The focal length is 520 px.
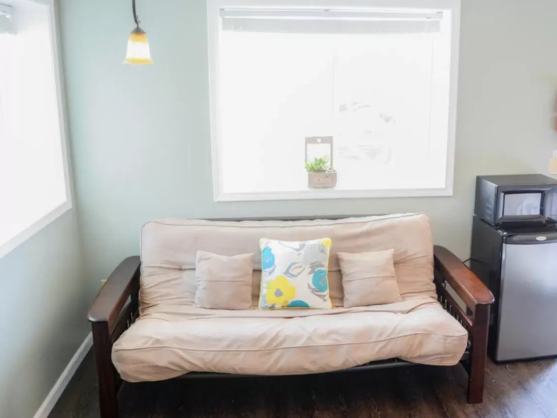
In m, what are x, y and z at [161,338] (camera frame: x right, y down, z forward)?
(-0.55, 0.61, 2.44)

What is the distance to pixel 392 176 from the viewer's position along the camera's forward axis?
3.43 meters

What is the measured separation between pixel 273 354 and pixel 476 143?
188cm

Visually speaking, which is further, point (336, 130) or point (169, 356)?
point (336, 130)

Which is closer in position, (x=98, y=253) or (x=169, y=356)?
(x=169, y=356)

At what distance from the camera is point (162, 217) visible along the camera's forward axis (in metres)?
3.23

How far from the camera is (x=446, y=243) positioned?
133 inches

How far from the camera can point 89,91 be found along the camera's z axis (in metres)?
3.04

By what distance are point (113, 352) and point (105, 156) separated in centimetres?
126

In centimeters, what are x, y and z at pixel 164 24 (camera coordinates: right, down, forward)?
(-65, -106, 298)

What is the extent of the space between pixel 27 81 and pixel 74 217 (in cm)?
85

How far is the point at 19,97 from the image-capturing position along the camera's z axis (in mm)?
2601

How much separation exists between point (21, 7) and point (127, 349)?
1.81m

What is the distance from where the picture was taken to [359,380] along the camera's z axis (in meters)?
2.84

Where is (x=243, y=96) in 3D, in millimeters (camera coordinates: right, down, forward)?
(-222, -710, 3264)

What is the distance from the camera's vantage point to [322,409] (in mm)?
2598

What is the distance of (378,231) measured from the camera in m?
3.02

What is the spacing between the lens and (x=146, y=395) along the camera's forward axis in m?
2.73

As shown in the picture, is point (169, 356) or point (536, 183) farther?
point (536, 183)

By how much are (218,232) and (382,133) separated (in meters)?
1.27

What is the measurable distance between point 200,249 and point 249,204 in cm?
49
